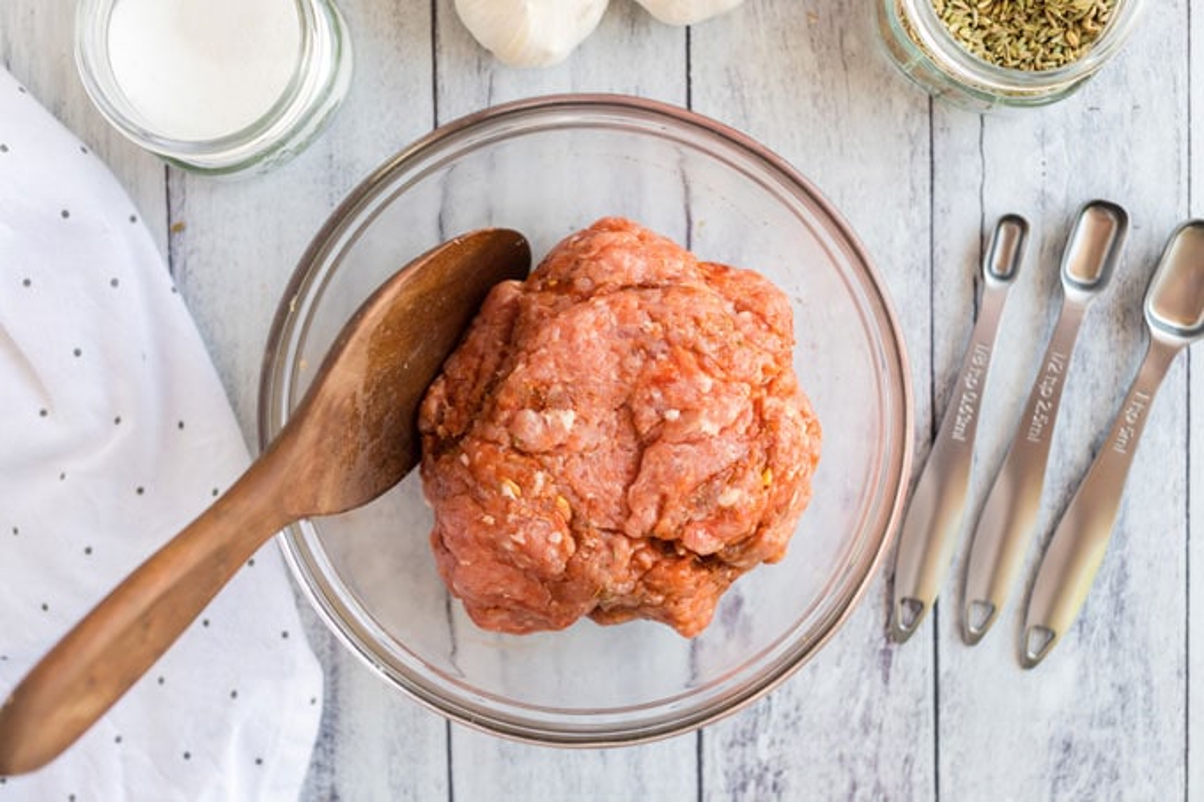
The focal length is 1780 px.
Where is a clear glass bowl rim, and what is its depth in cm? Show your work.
Pixel: (487, 705)
Edge pixels: (455, 121), (694, 726)
Apparent size = √((694 − 455)² + (726 − 121)²) = 650 px
Real size ≈ 19.1 cm
Distance = focal length × real size ÷ apparent size = 1780 × 19.1 ÷ 650 = 52.3 cm
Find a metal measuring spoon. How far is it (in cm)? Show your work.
Pixel: (1036, 424)
Edge pixels: (969, 643), (1107, 204)
Apparent size = √((1107 − 969)² + (643 − 204)²) = 460 px
Real size ≈ 14.6 cm
Distance = focal length × real size ÷ apparent size = 1780 × 14.6 ÷ 460 = 56.5 cm
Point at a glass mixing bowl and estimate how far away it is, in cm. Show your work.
Pixel: (547, 208)
Edge pixels: (585, 744), (622, 101)
Apparent size = √((622 − 585)² + (744 − 101)²) = 644 px
Real size ≈ 19.3 cm
Distance = focal length × real size ÷ apparent size = 1780 × 19.3 ÷ 644 = 53.3 cm
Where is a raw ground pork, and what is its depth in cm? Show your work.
Pixel: (615, 438)
Edge pixels: (470, 615), (753, 275)
Apparent size = √((753 − 470)² + (615 − 275)²) = 442 px
Real size ≈ 11.8 cm
Distance = focal length × real size ÷ apparent size = 1780 × 11.8 ÷ 442 = 47.5 cm
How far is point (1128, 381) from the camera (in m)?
0.572
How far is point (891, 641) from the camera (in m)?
0.572
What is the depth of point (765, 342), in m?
0.483
